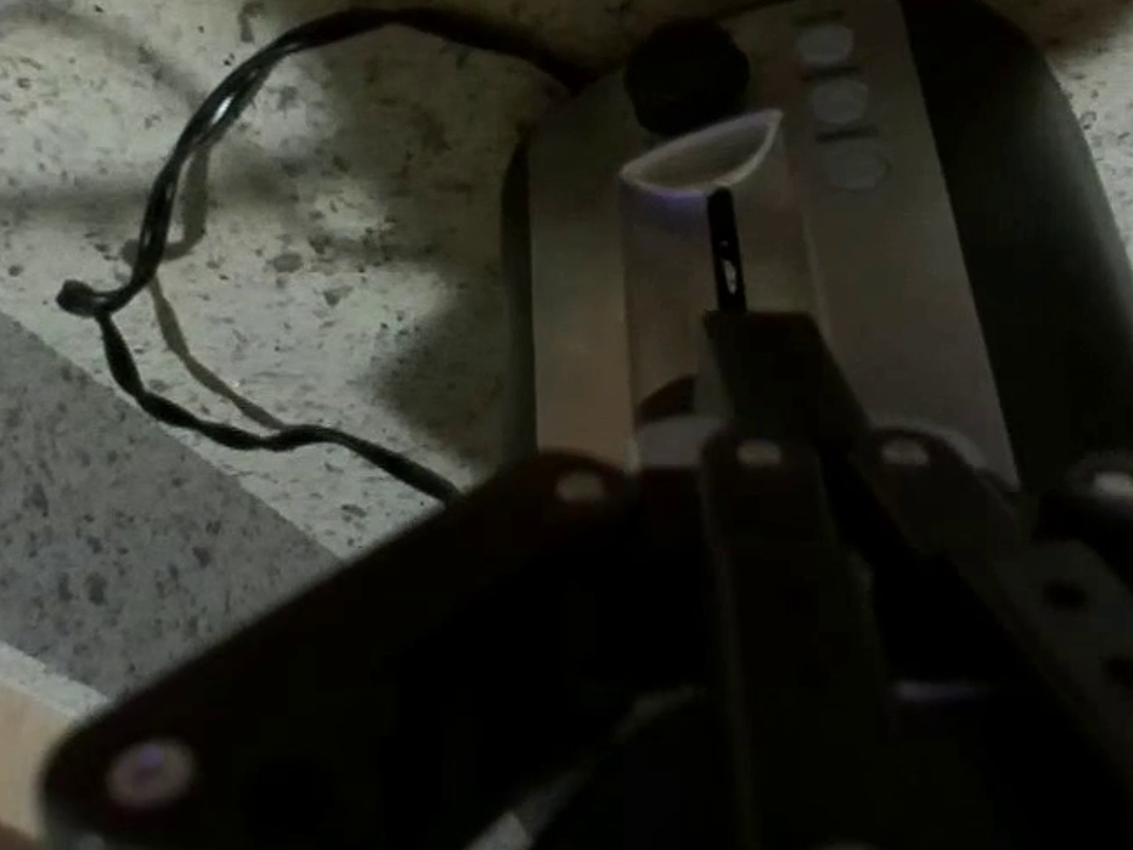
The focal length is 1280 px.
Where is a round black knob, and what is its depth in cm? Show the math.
Location: (688, 77)
Opposite edges: (627, 95), (746, 55)
Size in pixels = √((746 − 627)² + (95 − 55)²) = 126 px
Actual size ≈ 2.9 cm
Depth = focal length × actual size / size in pixels = 1280 × 2.9 / 126 = 29.5 cm
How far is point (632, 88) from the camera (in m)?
0.303
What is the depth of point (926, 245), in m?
0.256
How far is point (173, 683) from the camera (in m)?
0.094
